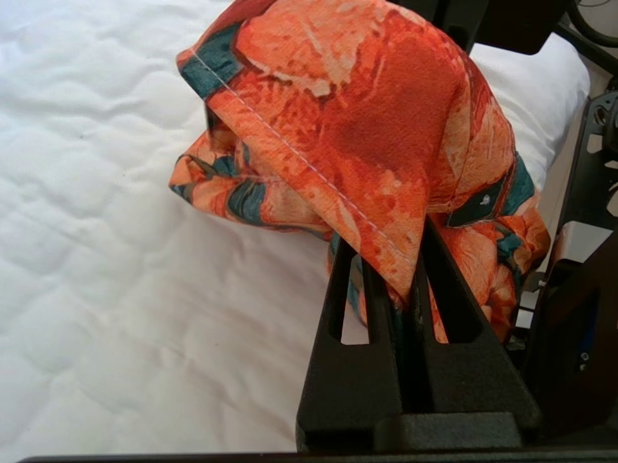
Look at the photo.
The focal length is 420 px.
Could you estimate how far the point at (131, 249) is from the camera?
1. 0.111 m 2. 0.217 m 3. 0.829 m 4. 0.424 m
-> 4. 0.424 m
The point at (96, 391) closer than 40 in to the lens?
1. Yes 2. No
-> 1. Yes
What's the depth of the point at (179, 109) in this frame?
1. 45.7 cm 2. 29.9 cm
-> 1. 45.7 cm
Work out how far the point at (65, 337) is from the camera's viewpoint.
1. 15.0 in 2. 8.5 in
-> 1. 15.0 in
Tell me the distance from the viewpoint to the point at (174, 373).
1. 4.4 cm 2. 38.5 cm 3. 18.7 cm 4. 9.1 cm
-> 2. 38.5 cm
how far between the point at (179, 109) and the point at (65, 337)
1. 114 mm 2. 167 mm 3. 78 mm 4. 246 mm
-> 4. 246 mm
